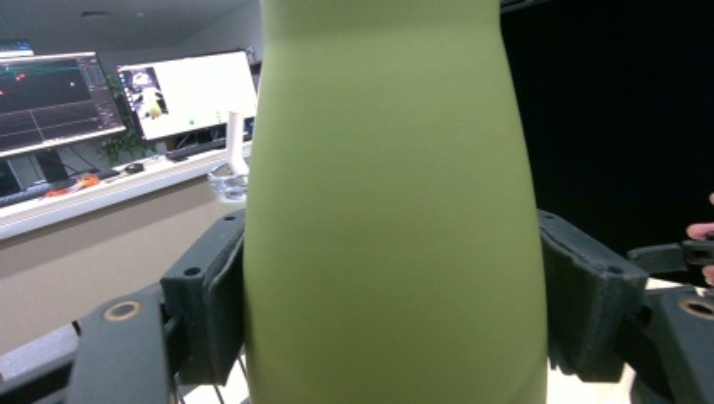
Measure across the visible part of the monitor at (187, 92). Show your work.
Actual size ≈ 36.3 cm
Edge pixels: (183, 57), (193, 132)
Size in the image = √((193 − 183)² + (132 − 57)²) = 76 px
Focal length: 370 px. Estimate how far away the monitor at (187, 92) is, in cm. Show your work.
Distance = focal length × actual size / size in the image = 370 × 36.3 / 76 = 176.7 cm
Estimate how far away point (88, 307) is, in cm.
132.2
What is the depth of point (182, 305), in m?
0.070
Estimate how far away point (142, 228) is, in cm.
139.9
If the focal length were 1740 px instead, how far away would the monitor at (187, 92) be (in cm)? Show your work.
Distance = focal length × actual size / size in the image = 1740 × 36.3 / 76 = 831.1 cm
